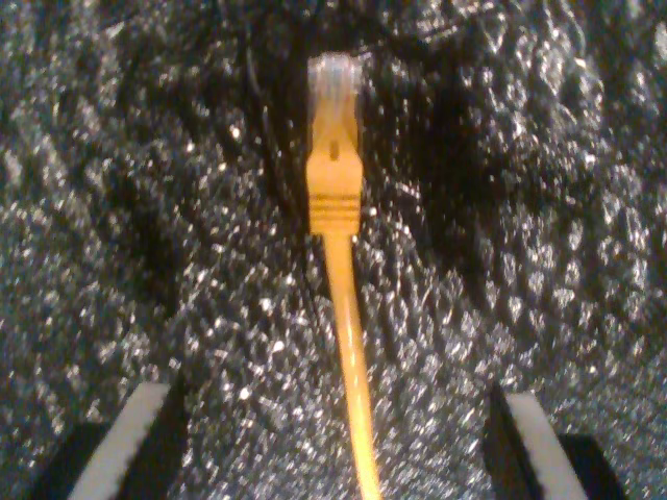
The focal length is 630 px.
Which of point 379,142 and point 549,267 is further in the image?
point 549,267

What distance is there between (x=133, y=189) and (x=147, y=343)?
0.137 feet

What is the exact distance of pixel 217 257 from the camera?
15.3 cm

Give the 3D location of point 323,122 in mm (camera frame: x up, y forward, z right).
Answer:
(26, 132, -4)

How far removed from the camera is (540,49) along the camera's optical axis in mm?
138

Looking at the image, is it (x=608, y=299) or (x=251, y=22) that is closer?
(x=251, y=22)

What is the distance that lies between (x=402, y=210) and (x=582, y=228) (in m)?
0.047

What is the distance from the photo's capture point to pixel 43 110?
0.433ft

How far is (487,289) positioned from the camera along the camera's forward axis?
16.7cm

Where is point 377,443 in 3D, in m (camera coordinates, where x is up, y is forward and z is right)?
(-0.058, 0.187, 0.011)

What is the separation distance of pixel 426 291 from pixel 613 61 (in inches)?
2.71

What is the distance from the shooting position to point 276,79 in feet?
0.443

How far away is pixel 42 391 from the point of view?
16.3cm

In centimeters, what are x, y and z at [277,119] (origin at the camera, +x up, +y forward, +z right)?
(2.8, 13.9, -1.4)

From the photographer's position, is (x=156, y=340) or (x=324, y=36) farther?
(x=156, y=340)

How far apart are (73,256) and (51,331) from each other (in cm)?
2.2

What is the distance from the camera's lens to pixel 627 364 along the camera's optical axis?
18.6 cm

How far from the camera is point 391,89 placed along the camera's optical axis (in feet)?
0.455

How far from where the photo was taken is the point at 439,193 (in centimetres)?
15.2
